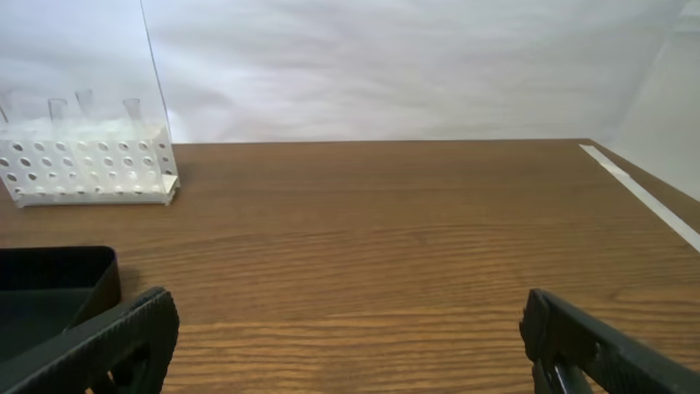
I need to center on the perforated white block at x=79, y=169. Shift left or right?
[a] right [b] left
[b]
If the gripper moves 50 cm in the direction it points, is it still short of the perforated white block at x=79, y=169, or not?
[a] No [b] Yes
[a]
